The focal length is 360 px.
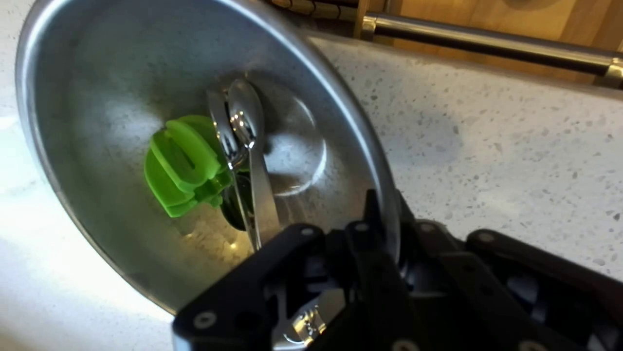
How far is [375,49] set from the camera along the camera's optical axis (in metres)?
0.202

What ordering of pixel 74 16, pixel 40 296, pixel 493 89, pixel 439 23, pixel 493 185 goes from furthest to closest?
pixel 40 296, pixel 439 23, pixel 493 185, pixel 493 89, pixel 74 16

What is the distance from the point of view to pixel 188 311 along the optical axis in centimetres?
8.8

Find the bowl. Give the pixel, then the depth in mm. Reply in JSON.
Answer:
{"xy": [112, 93], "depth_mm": 190}

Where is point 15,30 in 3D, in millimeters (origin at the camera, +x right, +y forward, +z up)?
(-251, 301, 123)

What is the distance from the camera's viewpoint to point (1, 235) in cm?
48.0

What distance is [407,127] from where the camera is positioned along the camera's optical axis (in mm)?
213

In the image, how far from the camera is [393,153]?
0.223 meters

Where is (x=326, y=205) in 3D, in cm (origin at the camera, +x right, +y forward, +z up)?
(0.7, 18.7, -1.5)

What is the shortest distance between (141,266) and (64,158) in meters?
0.076

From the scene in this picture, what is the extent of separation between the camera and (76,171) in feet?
0.669

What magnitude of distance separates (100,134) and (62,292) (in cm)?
40.0

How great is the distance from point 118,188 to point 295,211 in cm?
11.2

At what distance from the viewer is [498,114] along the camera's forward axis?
0.192 meters

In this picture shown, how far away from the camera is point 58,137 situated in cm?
19.2

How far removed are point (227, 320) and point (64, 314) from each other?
22.10 inches

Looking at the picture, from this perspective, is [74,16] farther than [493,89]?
No

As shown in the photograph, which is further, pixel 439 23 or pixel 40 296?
pixel 40 296
